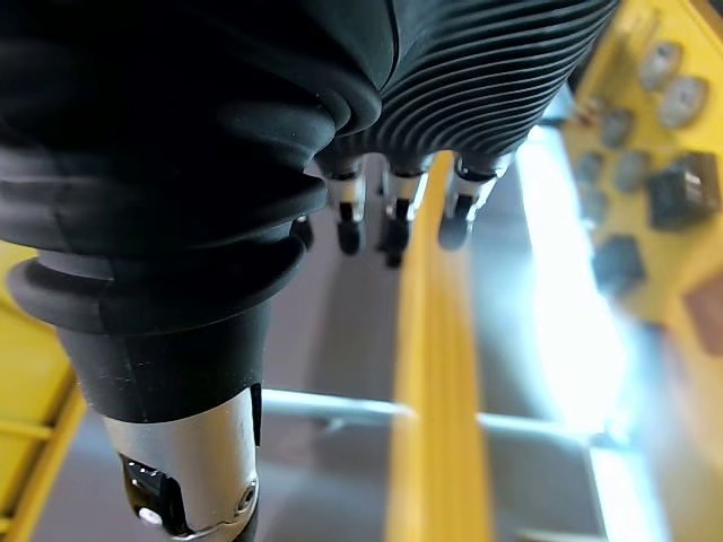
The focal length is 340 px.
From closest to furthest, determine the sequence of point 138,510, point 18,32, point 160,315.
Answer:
point 18,32 → point 160,315 → point 138,510

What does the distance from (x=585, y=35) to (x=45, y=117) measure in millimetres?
96

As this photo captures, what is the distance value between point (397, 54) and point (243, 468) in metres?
0.100

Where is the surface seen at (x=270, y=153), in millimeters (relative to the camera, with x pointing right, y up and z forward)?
(-14, 22, 57)

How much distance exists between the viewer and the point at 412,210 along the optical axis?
15.9cm

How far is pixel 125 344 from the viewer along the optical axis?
2.45 inches

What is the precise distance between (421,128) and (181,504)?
0.365 feet

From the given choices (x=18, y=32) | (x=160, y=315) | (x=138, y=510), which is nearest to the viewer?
(x=18, y=32)

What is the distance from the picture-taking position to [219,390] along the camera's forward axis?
0.075 m

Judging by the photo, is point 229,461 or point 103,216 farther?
point 229,461

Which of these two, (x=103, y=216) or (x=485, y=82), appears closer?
(x=103, y=216)

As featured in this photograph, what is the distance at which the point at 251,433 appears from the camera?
91 mm

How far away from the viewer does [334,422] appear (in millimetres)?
1009

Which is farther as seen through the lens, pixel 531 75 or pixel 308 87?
pixel 531 75

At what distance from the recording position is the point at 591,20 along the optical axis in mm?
69

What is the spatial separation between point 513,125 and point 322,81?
0.063m

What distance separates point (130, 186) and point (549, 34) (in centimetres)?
8.2

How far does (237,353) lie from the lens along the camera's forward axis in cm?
7.4

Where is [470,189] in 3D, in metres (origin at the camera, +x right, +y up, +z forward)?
(0.044, 0.036, 0.129)

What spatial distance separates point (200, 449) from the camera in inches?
3.09

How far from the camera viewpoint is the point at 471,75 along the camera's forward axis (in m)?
0.073

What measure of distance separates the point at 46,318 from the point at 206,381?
29 mm

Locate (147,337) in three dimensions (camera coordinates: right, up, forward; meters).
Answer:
(-0.037, -0.009, 0.061)
